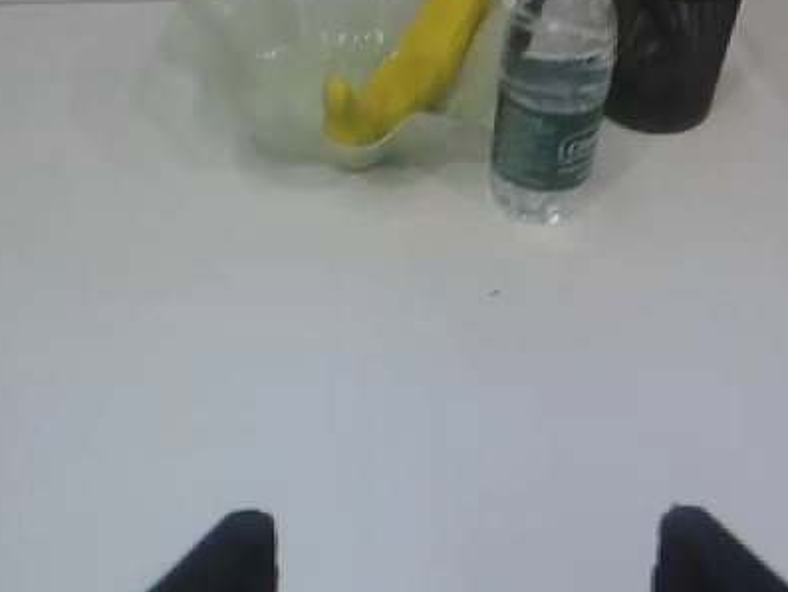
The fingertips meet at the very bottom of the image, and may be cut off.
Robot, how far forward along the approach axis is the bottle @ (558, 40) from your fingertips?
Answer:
15.8 inches
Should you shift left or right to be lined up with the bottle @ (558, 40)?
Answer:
right
